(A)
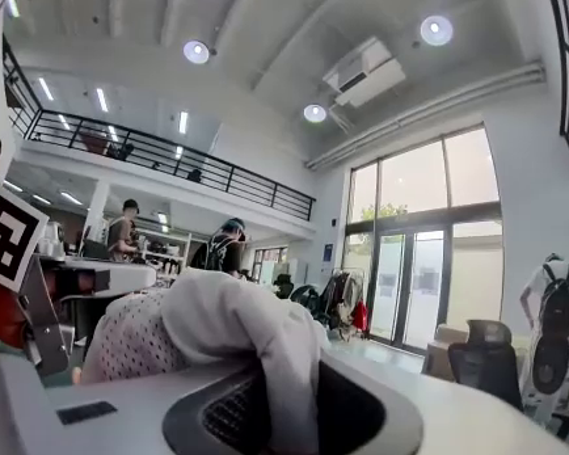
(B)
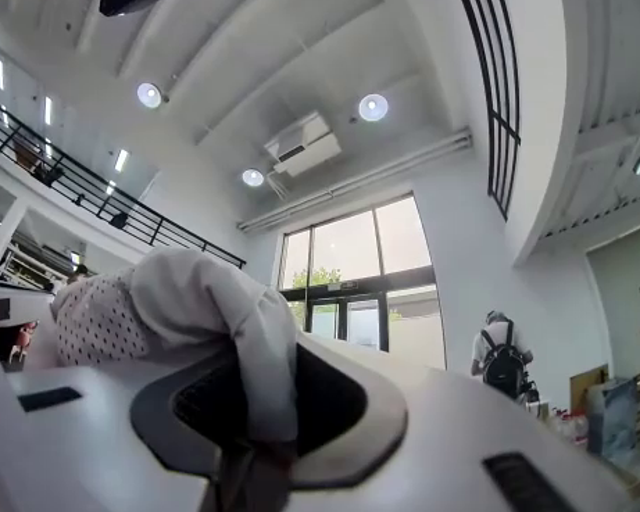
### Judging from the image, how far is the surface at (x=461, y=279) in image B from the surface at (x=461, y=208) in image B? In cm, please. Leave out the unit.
126

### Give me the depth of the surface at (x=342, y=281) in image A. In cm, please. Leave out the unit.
410

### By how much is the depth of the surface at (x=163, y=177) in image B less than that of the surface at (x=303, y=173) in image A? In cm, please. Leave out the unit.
198

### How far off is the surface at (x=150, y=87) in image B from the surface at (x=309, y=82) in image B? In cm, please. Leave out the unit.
316

